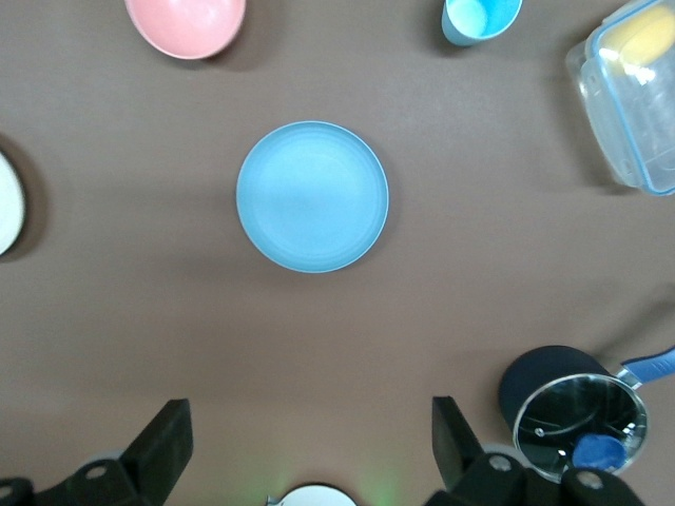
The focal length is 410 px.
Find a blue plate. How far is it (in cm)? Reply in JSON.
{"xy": [312, 194], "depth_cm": 55.0}
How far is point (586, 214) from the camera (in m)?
0.537
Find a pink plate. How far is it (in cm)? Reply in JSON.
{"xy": [186, 28], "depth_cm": 49.4}
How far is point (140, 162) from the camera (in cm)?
55.5
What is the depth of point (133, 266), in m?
0.594
